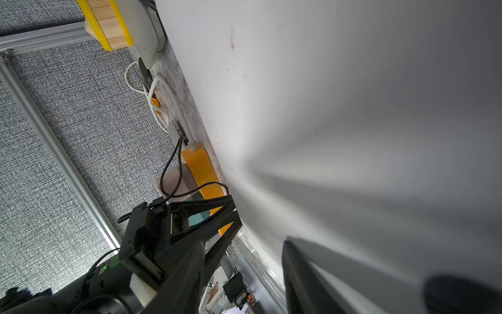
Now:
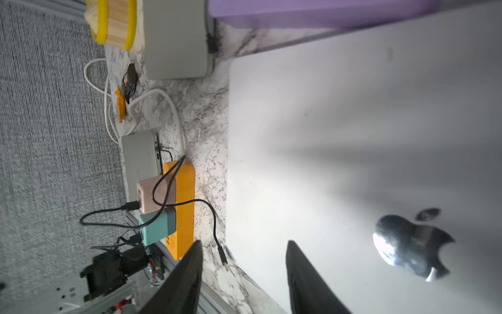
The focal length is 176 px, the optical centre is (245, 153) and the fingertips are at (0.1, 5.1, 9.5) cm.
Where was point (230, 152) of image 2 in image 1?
[209, 134]
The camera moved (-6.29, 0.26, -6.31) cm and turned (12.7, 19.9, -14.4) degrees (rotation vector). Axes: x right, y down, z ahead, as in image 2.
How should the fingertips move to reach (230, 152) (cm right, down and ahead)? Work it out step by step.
Same point in image 1: (209, 134)
Lens distortion: small
Corrected for the turn = (209, 134) rotated by (-12.7, -19.9, 14.4) degrees = (140, 155)
Shift in x = 140 - 230 = -90 px
Pixels from centre = 140 - 245 = -105 px
Depth = (focal length · move right - pixels from centre · move ahead) / shift = (176 · (-6.29) - (-105) · (-6.31)) / (-90) = (-1107.04 - 662.55) / (-90) = -1769.59 / (-90) = 19.7 cm
Right of the camera = (x - centre x) · depth / focal length = (230 - 245) · 19.7 / 176 = -1.7 cm
Down from the camera = (y - centre y) · depth / focal length = (152 - 153) · 19.7 / 176 = -0.1 cm
From the fingertips = (right, down, depth) - fingertips = (-1.7, -0.1, 19.7) - (0.1, 5.1, 9.5) = (-1.8, -5.2, 10.2) cm
Between the fingers? no
